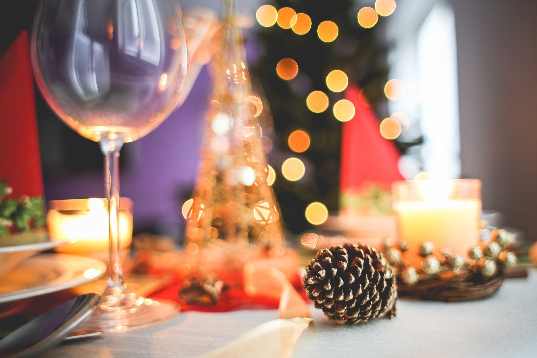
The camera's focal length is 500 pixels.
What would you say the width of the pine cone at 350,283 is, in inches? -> 1.8 inches
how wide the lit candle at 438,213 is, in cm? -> 6.4 centimeters
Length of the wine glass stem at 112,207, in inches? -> 3.8 inches
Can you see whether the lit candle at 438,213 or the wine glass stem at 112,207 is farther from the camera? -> The lit candle
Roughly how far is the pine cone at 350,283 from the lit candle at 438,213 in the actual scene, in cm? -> 12.7 centimeters
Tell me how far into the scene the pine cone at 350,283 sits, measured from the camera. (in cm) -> 27.7 centimeters
